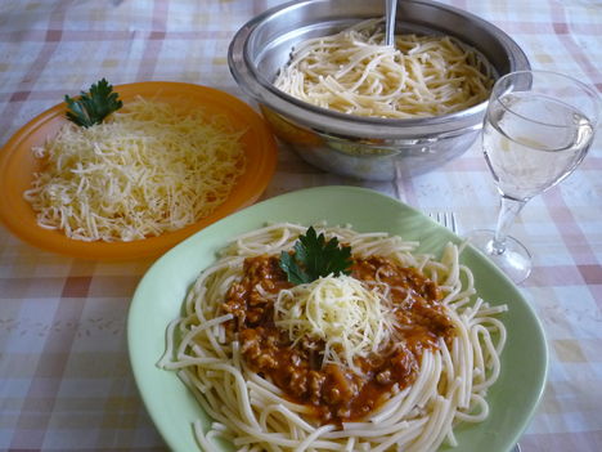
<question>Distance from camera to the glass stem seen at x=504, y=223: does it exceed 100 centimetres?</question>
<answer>nope</answer>
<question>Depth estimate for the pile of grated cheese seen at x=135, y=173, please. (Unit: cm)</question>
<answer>approx. 60.9 centimetres</answer>
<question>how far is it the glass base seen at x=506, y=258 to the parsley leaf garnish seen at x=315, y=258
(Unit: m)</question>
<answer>approx. 0.158 metres</answer>
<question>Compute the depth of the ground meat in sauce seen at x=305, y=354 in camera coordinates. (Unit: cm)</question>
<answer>approx. 49.9 centimetres</answer>
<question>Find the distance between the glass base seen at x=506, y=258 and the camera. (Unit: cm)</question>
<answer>approx. 59.6 centimetres</answer>
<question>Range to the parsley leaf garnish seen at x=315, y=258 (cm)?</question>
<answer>approx. 52.9 centimetres</answer>
